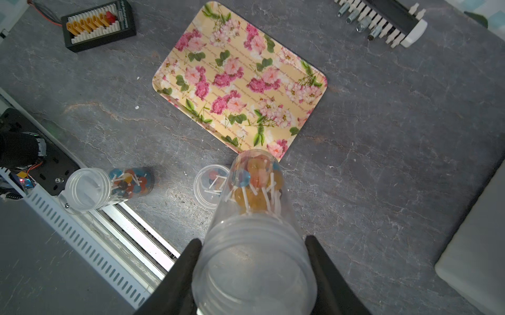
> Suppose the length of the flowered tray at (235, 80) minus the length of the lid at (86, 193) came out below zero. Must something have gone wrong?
yes
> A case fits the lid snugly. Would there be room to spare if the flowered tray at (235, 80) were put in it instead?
no
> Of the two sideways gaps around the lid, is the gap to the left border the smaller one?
yes
